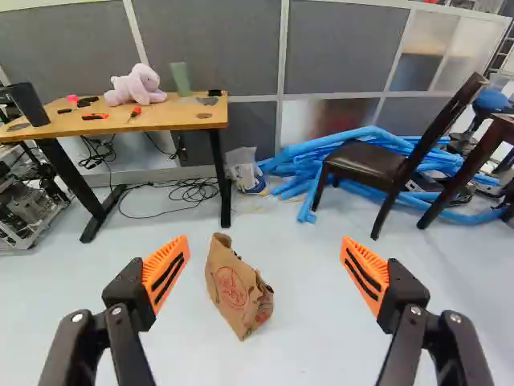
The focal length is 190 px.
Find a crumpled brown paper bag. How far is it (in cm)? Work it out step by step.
Position in the image: (231, 285)
Endpoints: (208, 254), (263, 322)
Span in pixels = √((263 - 208)² + (322 - 254)²) = 87 px
Physical span ≈ 38.5 cm
Depth = focal length · physical span / span in pixels = 190 · 38.5 / 87 = 84.1 cm
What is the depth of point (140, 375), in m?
0.077
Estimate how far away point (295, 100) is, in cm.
142.3
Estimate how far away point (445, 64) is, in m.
1.420
